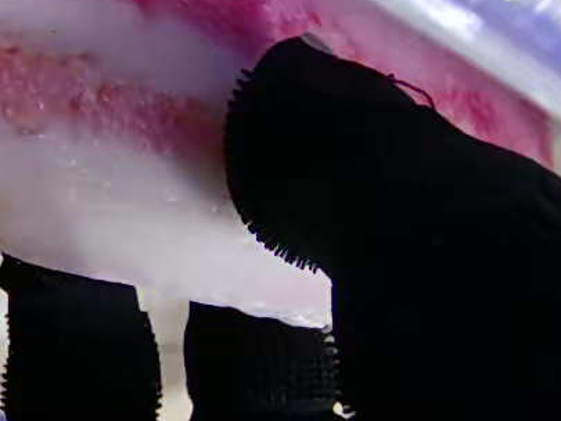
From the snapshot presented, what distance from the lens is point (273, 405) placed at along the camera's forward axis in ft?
0.368

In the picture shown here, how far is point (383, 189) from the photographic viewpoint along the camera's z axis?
76mm

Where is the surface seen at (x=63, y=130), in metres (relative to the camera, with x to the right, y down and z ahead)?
(-0.027, -0.010, 0.092)

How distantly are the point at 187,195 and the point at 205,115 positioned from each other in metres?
0.011

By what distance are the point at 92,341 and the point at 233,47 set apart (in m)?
0.044

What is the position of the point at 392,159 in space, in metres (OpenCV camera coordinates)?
(0.010, -0.005, 0.077)

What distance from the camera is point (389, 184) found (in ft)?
0.248

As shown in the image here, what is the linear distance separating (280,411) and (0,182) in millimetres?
52

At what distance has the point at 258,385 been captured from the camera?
0.371ft

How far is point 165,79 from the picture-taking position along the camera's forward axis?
3.87 inches

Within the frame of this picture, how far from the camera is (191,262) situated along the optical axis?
0.343 feet

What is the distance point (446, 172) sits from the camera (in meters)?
0.074

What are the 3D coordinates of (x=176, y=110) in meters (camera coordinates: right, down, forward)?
(-0.014, -0.013, 0.098)

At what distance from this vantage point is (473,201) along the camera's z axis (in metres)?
0.071

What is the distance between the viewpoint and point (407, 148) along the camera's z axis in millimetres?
78
